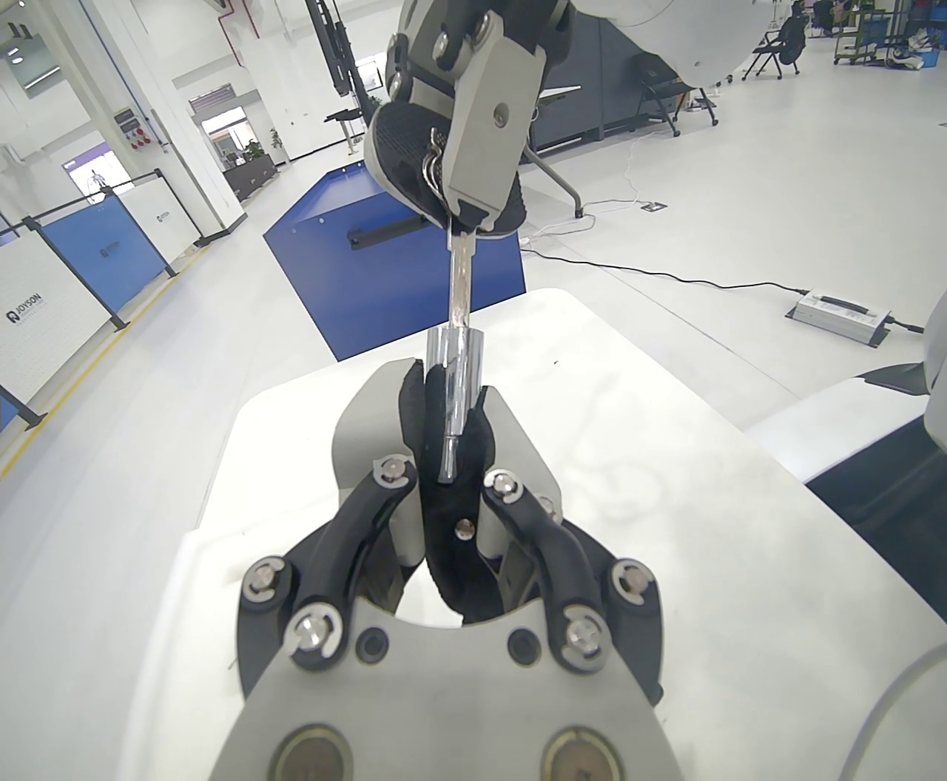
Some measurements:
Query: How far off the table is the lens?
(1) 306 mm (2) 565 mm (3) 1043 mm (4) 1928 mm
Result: 1
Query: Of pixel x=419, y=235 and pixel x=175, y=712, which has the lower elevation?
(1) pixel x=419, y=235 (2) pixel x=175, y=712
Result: 2
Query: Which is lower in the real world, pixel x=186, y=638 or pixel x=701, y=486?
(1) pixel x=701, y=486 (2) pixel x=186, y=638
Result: 1
